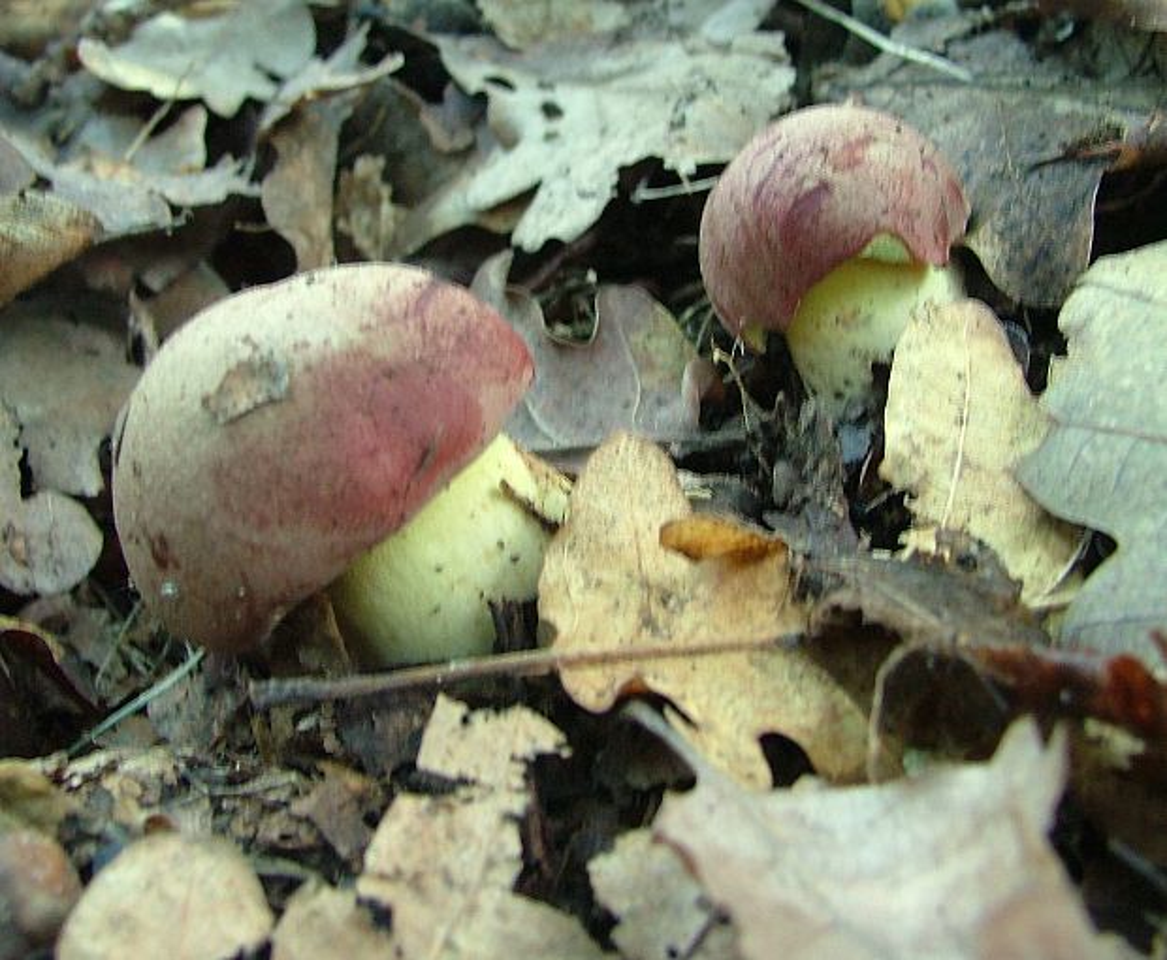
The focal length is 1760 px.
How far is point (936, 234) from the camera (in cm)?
30.8
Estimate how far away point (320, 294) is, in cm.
26.7
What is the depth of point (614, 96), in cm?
43.0
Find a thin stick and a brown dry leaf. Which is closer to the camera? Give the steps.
Thin stick: at (486, 671), depth ≈ 25.9 cm
Brown dry leaf: at (608, 115), depth ≈ 42.3 cm
Depths: 25.9 < 42.3
Closer: thin stick
